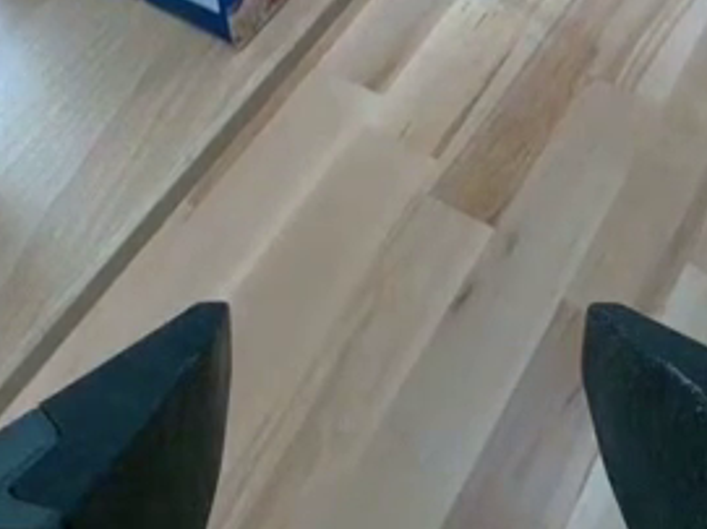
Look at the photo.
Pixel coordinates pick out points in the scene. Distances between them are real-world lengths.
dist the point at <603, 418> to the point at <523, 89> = 39.0 cm
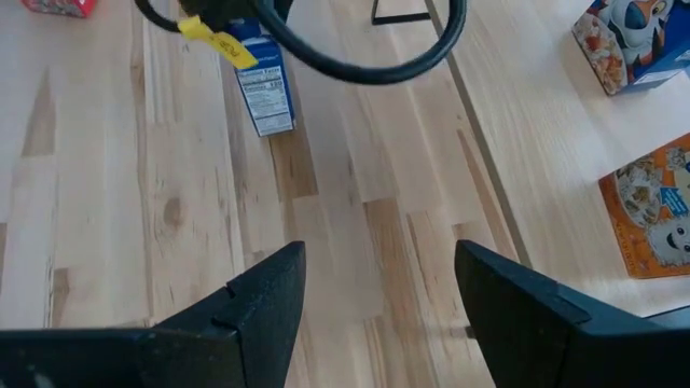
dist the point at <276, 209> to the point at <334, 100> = 15.2 cm
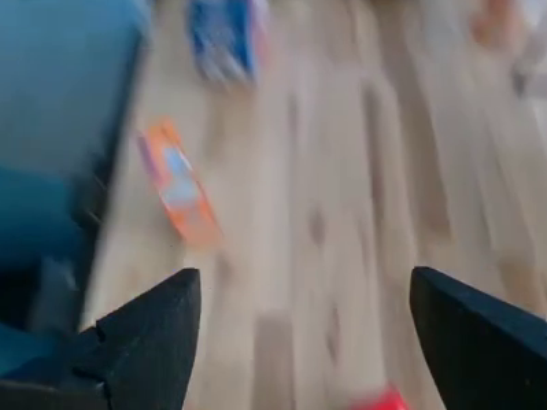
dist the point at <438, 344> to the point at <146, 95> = 60.9 cm
